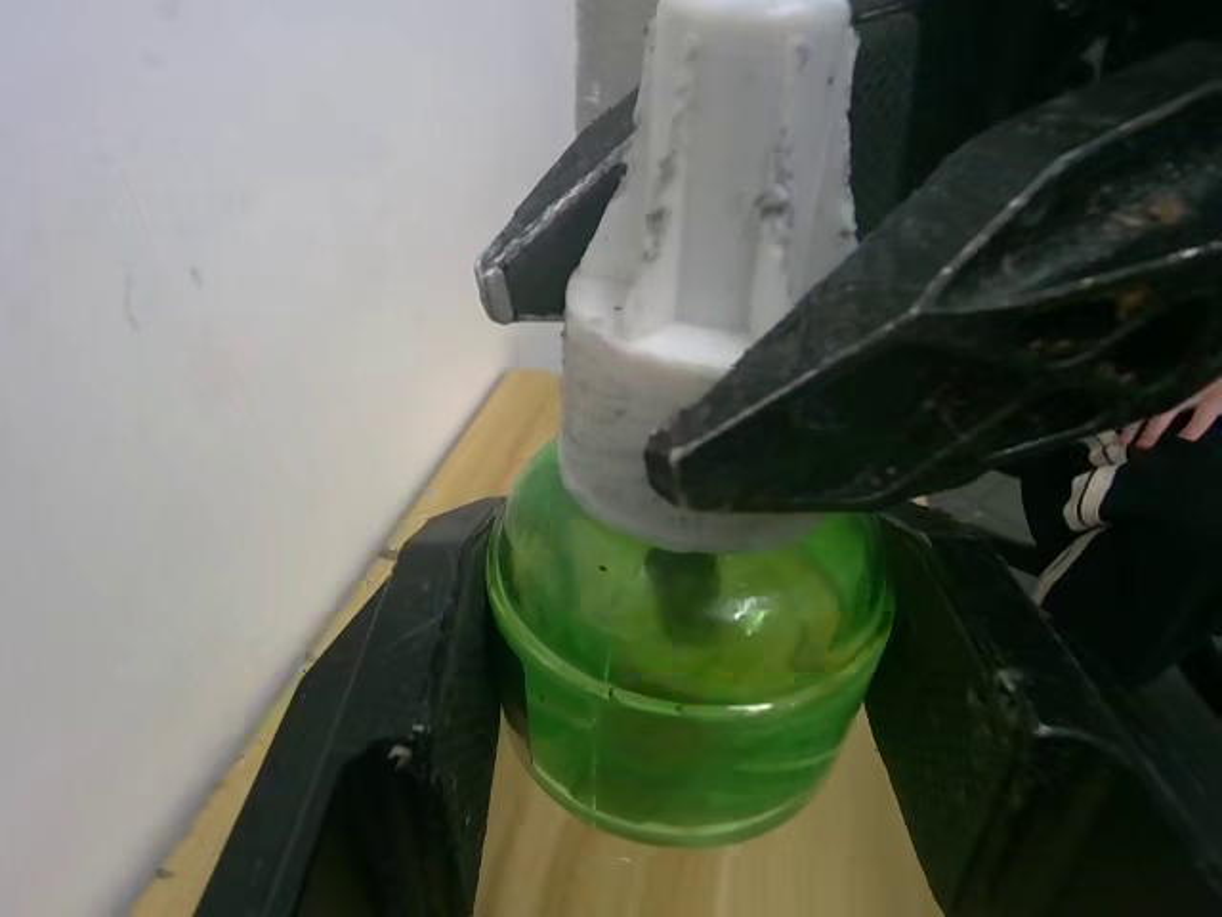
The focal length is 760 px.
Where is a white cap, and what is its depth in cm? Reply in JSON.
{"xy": [728, 220], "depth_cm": 5.3}
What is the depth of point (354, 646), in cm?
6.3
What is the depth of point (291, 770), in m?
0.056
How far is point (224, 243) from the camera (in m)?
0.269
